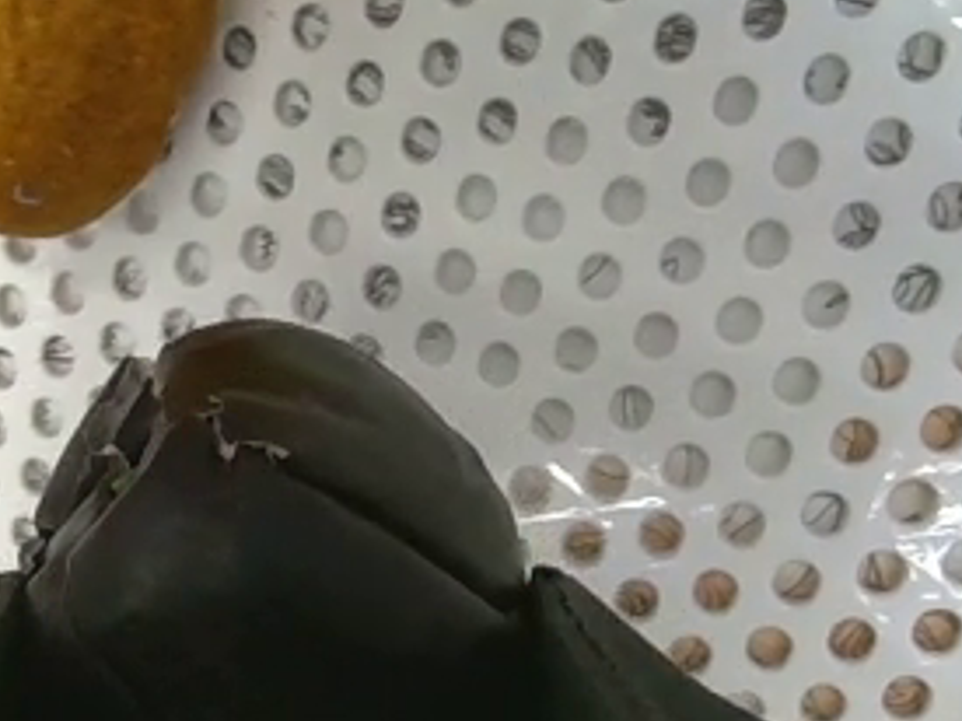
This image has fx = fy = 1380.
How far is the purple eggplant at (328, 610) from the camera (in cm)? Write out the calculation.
Actual size ≈ 4.8 cm
Endpoints: (27, 586), (523, 626)
Size in pixels = sqrt((523 - 27)^2 + (626 - 586)^2) = 498 px
Depth = focal length * actual size / size in pixels = 1380 * 4.8 / 498 = 13.3 cm
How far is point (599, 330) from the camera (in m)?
0.209
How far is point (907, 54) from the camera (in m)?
0.187
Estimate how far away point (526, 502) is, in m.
0.221
